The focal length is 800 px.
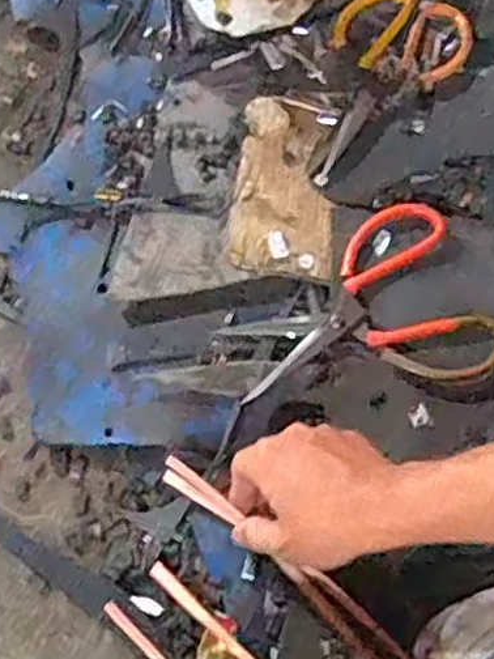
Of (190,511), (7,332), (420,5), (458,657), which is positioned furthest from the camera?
(420,5)

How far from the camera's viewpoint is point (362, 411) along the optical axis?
1.864 feet

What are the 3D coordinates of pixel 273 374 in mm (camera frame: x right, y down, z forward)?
(19, 32, 578)

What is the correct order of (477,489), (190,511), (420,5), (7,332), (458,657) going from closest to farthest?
1. (477,489)
2. (458,657)
3. (190,511)
4. (7,332)
5. (420,5)

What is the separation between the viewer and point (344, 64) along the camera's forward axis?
2.255 ft

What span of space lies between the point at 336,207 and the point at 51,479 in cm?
29.8

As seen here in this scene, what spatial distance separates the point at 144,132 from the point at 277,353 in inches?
9.19

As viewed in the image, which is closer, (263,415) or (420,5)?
(263,415)

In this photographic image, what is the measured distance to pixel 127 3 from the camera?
2.355 ft

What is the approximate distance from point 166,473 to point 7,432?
0.411 feet

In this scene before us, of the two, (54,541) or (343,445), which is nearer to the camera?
(343,445)

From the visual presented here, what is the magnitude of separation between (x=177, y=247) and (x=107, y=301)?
6.7 centimetres

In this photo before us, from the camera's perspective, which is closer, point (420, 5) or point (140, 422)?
point (140, 422)

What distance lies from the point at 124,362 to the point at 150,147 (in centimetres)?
19.6

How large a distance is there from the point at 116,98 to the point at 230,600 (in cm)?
42.1

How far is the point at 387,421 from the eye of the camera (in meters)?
0.565

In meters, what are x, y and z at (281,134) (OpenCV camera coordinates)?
(0.029, -0.164, 0.659)

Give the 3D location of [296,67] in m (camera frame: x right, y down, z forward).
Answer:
(0.044, -0.234, 0.698)

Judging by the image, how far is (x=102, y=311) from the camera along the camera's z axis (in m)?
0.609

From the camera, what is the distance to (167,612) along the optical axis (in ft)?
1.785

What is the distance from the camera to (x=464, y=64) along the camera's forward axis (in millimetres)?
683

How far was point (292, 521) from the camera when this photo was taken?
472 mm

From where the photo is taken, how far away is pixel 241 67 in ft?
2.262
